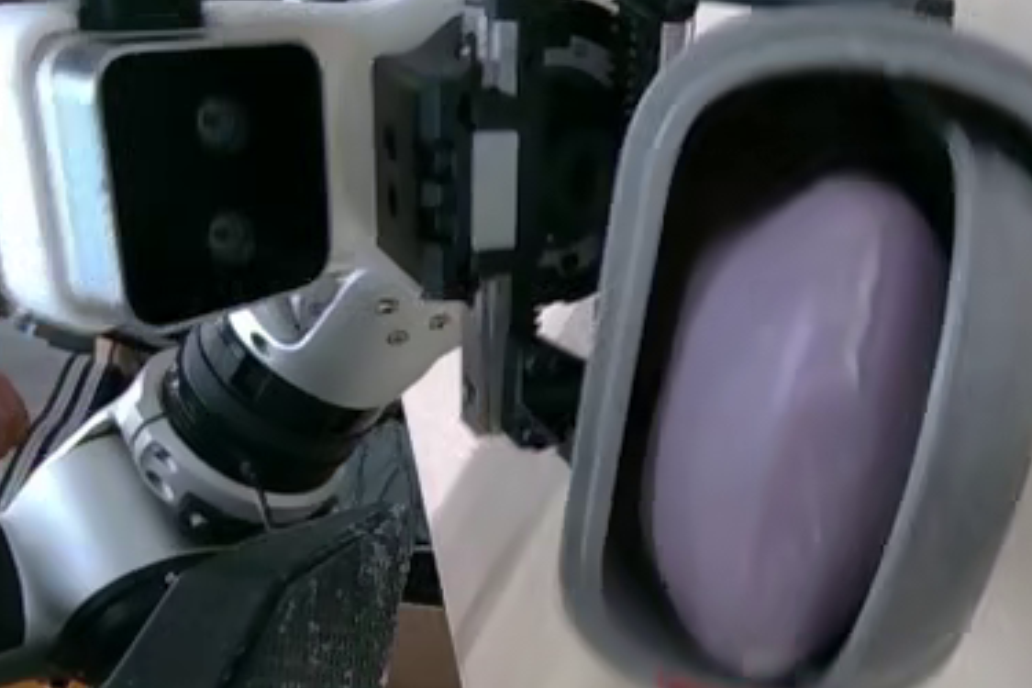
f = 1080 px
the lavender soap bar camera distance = 7.9 cm
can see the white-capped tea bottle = no
